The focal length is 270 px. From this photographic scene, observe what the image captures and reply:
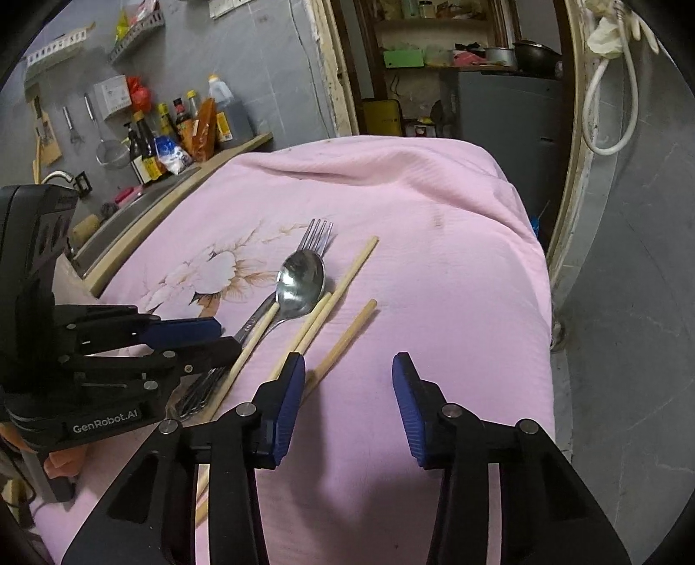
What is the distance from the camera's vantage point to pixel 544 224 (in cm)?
85.3

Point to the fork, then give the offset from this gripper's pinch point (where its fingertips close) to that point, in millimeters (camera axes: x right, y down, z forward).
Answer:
(319, 233), offset (-23, -86, 100)

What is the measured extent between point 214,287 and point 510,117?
112.8 cm

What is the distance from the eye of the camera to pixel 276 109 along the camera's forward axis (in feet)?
2.112

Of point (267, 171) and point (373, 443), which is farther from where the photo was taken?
point (267, 171)

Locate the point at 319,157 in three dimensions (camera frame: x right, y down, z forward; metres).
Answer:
(-0.031, -0.165, 0.305)

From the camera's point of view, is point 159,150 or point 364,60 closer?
point 159,150

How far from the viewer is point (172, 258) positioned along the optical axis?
0.266 metres

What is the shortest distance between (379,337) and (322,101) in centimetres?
72.6

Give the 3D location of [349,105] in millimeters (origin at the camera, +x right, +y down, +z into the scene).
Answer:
(14, -524, 629)

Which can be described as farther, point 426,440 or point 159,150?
point 159,150

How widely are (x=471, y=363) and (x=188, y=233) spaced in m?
0.339

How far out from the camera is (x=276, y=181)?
12.86 inches

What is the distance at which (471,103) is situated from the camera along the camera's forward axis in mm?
736

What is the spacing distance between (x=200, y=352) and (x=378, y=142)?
1.045 ft

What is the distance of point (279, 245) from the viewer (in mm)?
232

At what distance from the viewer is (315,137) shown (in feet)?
2.291

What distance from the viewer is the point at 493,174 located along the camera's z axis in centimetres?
27.1
